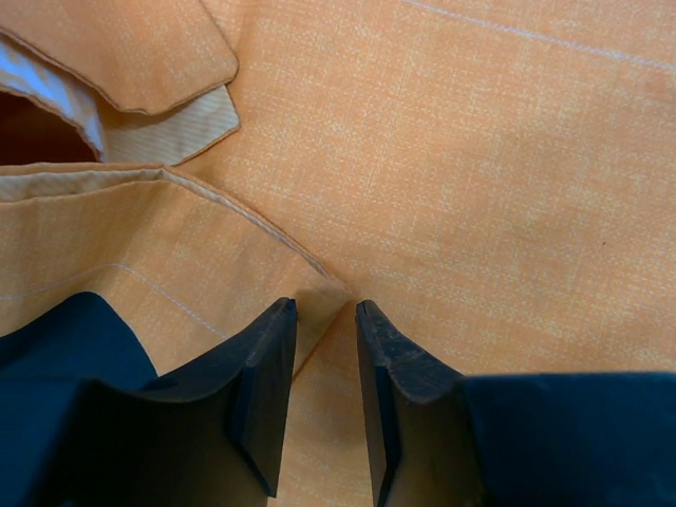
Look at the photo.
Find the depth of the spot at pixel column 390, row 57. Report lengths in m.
Approximately 0.158 m.
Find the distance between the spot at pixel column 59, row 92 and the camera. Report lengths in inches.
Approximately 4.7 in.
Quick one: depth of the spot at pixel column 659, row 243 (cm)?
Approximately 14.8 cm.
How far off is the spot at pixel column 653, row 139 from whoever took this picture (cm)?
Approximately 14.8 cm.
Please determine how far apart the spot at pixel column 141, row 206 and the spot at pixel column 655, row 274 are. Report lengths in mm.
Approximately 191 mm.
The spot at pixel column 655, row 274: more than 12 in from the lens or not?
Nope.
